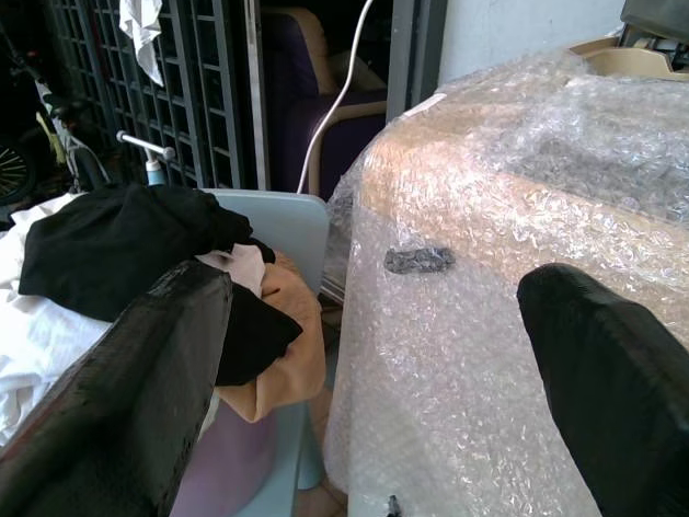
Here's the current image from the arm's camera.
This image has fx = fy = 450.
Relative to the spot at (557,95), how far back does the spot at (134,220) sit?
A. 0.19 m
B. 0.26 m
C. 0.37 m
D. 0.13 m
D

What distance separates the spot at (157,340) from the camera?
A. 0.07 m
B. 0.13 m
A

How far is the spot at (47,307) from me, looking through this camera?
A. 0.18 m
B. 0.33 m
B

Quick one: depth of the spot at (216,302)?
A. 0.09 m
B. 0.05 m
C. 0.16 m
A

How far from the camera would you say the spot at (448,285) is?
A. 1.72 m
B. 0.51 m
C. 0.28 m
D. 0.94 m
C

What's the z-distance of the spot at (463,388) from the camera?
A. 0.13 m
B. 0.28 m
B

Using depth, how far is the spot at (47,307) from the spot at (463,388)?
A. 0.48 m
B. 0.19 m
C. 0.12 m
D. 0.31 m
D

